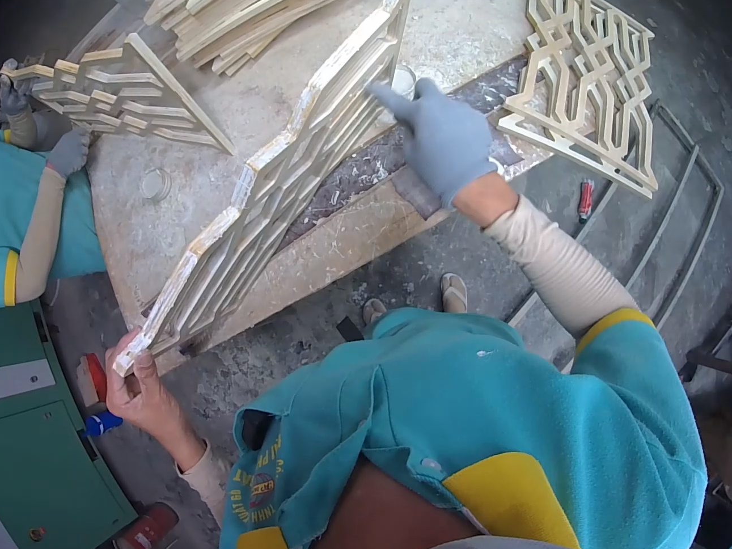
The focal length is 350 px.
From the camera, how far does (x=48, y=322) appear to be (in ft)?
4.878

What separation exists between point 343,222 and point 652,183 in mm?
577

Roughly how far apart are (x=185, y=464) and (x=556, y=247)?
43.3 centimetres

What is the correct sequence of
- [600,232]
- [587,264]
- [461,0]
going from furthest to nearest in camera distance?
[600,232] > [461,0] > [587,264]

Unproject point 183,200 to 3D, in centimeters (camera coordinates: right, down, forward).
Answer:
(-35.1, -14.0, 59.4)

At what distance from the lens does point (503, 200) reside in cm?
28.9

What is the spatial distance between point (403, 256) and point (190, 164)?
0.937 metres

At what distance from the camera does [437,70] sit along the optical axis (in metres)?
0.536

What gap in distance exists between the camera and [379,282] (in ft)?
4.585

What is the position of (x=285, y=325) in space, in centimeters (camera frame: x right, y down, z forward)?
(-34.3, 22.0, 144.8)

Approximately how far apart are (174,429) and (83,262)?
2.108ft

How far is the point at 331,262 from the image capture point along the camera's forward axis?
550mm

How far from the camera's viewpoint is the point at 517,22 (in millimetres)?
514

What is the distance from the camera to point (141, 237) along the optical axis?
60.5 cm

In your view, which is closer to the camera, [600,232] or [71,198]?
[71,198]

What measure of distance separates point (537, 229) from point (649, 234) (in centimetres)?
151.4

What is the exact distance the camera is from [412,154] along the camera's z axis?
0.310 meters

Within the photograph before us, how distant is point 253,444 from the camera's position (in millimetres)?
271

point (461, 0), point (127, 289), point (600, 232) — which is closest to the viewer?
point (461, 0)

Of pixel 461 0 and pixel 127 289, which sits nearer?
pixel 461 0

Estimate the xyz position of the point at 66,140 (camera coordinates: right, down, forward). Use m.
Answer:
(-0.609, -0.264, 0.471)

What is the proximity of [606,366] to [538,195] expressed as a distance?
128.7 cm
